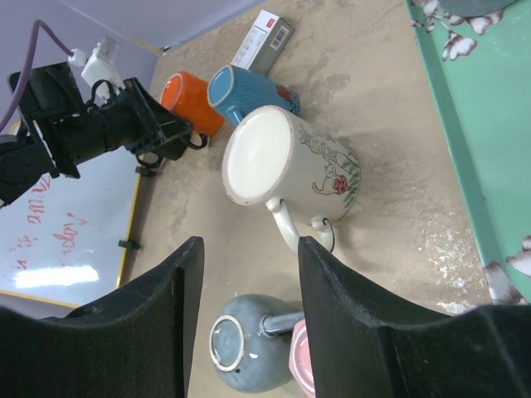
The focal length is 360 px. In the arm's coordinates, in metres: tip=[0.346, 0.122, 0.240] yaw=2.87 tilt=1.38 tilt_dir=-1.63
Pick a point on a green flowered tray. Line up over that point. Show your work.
Green flowered tray: pixel (513, 58)
Going straight down, the gripper lands at: (459, 295)
Gap right in the picture ≈ 0.084 m
Gap up in the picture ≈ 0.182 m
Picture right, in the arm's axes = (cos(yaw), sin(yaw)) = (cos(2.87), sin(2.87)) = (-0.963, 0.268)
Picture up, in the arm's axes = (-sin(yaw), cos(yaw)) = (-0.268, -0.963)
Move = gap right * picture right + gap up * picture up = 0.084 * (-0.963, 0.268) + 0.182 * (-0.268, -0.963) = (-0.130, -0.153) m
Goal = tip + move = (0.346, 0.122) + (-0.130, -0.153) = (0.216, -0.031) m
Distance to move = sqrt((-0.130)^2 + (-0.153)^2) = 0.201 m
Lined up already (within 0.02 m)? 0.201 >= 0.02, so no
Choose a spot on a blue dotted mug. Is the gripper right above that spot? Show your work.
Blue dotted mug: pixel (241, 90)
Going straight down, the gripper lands at: (459, 295)
Gap right in the picture ≈ -0.155 m
Gap up in the picture ≈ 0.243 m
Picture right, in the arm's axes = (cos(yaw), sin(yaw)) = (cos(2.87), sin(2.87)) = (-0.963, 0.268)
Picture up, in the arm's axes = (-sin(yaw), cos(yaw)) = (-0.268, -0.963)
Move = gap right * picture right + gap up * picture up = -0.155 * (-0.963, 0.268) + 0.243 * (-0.268, -0.963) = (0.084, -0.276) m
Goal = tip + move = (0.346, 0.122) + (0.084, -0.276) = (0.430, -0.154) m
Distance to move = sqrt(0.084^2 + (-0.276)^2) = 0.288 m
Lined up (within 0.02 m)? 0.288 >= 0.02, so no
